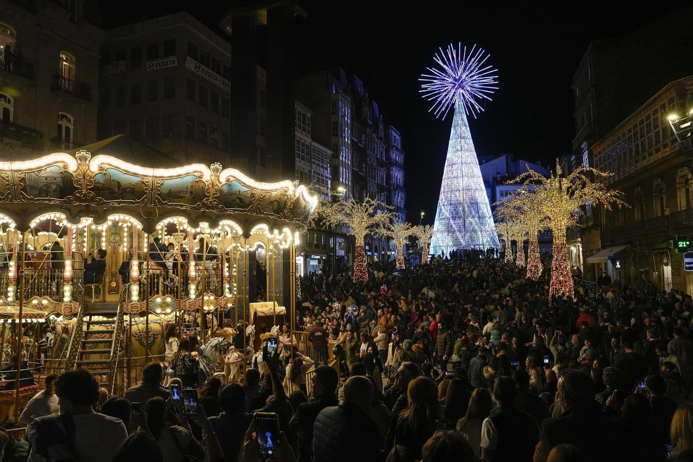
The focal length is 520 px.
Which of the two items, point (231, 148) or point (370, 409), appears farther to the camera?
point (231, 148)

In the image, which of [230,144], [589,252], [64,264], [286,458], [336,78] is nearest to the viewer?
[286,458]

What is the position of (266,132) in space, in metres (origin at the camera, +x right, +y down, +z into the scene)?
(-2.96, -3.62, 18.98)

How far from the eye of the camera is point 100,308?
13.1 meters

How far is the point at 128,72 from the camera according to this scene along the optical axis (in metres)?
35.5

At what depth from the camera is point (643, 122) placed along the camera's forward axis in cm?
3123

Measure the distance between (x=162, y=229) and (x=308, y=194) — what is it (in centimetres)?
531

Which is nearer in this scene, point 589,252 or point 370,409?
point 370,409

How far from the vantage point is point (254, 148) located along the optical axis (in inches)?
775

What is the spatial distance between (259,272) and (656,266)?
74.3 ft

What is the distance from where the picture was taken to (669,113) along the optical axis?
1062 inches

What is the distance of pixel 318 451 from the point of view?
3.77 m

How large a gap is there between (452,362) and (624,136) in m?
29.2

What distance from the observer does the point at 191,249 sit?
13.8 metres

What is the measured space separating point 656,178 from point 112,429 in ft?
107

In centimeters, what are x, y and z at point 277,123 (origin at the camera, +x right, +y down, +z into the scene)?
(-263, -405, 1950)

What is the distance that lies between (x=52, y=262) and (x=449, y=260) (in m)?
37.6

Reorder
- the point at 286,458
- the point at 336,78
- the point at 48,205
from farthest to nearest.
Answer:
the point at 336,78, the point at 48,205, the point at 286,458

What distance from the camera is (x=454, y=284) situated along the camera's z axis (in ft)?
85.1

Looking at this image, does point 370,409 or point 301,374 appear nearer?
point 370,409

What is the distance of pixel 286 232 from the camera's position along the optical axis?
15.6 metres

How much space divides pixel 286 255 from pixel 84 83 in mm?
14251

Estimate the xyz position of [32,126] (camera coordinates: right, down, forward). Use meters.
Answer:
(-15.16, -5.03, 24.91)
